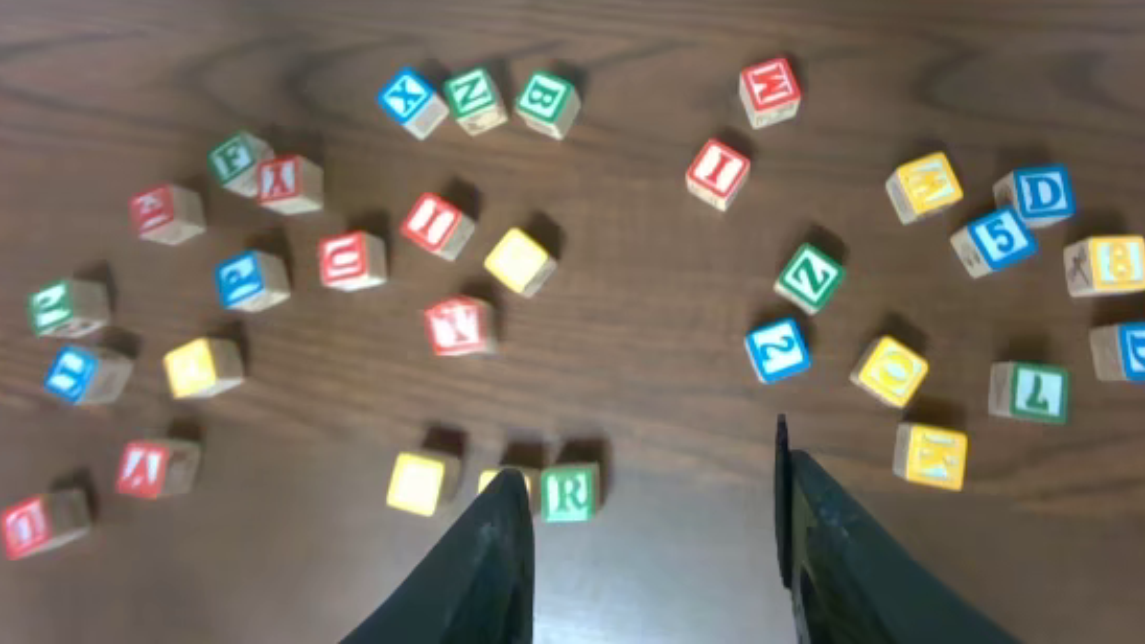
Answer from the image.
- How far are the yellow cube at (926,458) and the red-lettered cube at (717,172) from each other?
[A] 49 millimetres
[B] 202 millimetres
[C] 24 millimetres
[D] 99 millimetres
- B
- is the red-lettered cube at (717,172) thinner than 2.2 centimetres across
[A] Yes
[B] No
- B
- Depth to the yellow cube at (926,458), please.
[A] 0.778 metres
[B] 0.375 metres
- B
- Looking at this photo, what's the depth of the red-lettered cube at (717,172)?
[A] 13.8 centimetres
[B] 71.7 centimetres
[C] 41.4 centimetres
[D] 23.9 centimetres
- C
